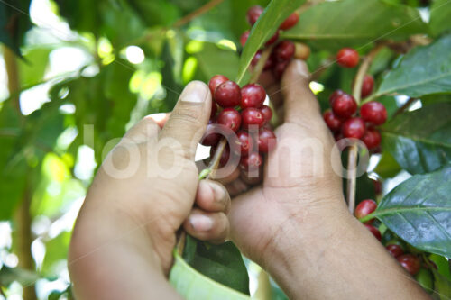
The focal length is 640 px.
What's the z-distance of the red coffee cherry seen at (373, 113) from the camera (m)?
0.395

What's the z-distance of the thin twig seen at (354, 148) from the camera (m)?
0.390

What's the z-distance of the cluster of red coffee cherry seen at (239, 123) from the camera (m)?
0.336

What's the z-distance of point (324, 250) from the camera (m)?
0.349

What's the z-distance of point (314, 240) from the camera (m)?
0.353

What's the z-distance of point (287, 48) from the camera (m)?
0.408

